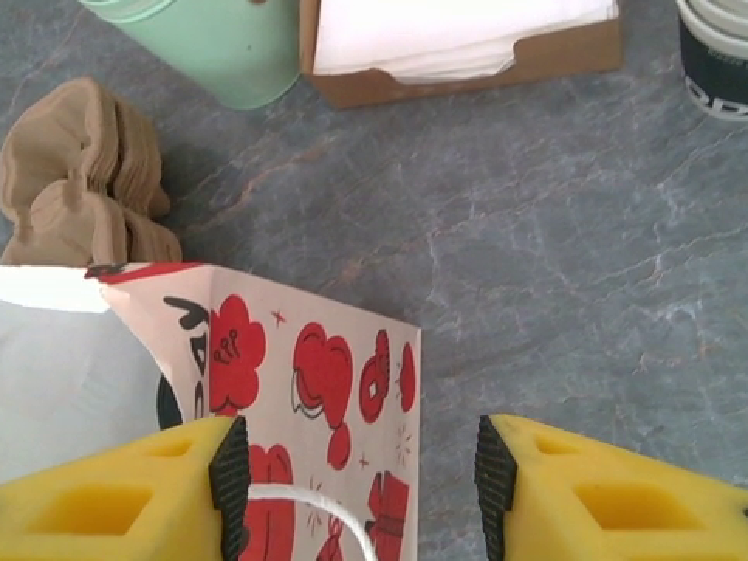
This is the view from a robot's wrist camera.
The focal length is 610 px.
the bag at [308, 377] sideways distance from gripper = Left 2.2 cm.
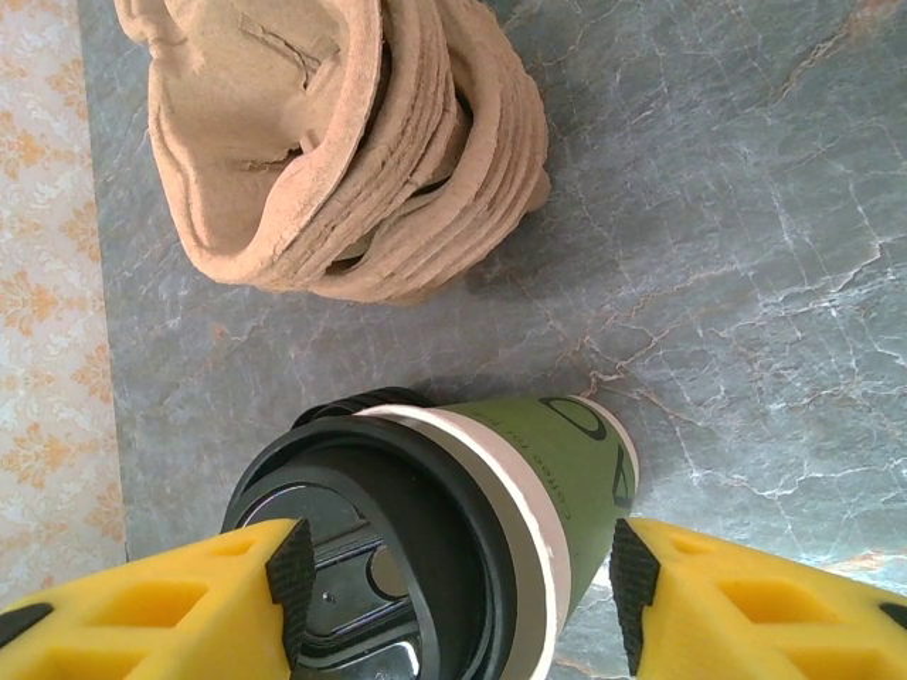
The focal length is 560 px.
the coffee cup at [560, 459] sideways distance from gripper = Right 2.9 cm.
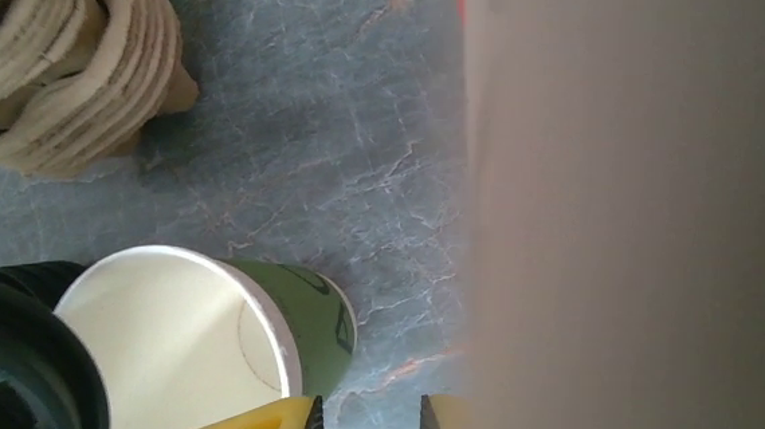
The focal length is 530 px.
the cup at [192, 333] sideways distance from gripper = Left 7.9 cm.
